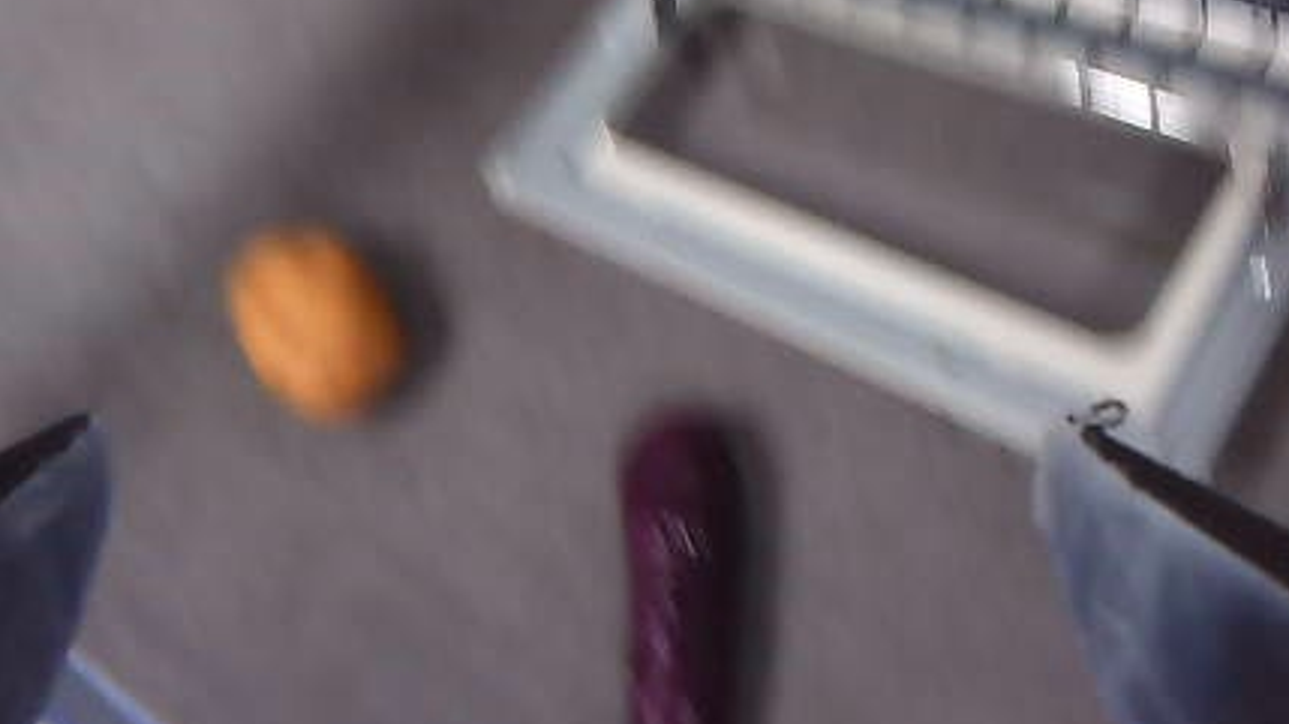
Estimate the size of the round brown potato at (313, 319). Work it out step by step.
Real span: about 8.7 cm
Opposite edges: (270, 233), (360, 413)
Span in the image = sqrt((360 - 270)^2 + (413 - 233)^2) = 201 px
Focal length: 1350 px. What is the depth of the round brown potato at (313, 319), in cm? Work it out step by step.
Distance from the camera = focal length * real span / span in the image = 1350 * 8.7 / 201 = 58.4 cm
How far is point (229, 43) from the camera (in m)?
0.705
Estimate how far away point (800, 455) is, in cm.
51.2
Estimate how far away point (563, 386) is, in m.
0.555
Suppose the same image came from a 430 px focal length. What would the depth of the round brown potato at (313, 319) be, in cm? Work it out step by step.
Distance from the camera = focal length * real span / span in the image = 430 * 8.7 / 201 = 18.6 cm
